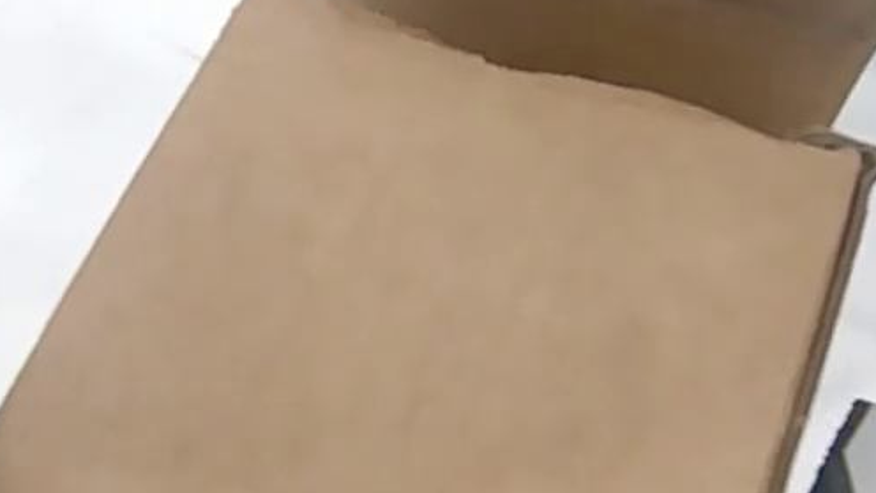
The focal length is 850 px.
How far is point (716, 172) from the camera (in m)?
0.110
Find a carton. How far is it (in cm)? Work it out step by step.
Location: (458, 269)
Opposite edges: (158, 143), (801, 421)
Size in pixels = √((801 − 158)² + (421 − 143)²) = 701 px
Real size ≈ 8.9 cm
Distance from the camera = focal length × real size ÷ size in pixels = 850 × 8.9 ÷ 701 = 10.8 cm
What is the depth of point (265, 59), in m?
0.121
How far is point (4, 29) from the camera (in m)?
0.252
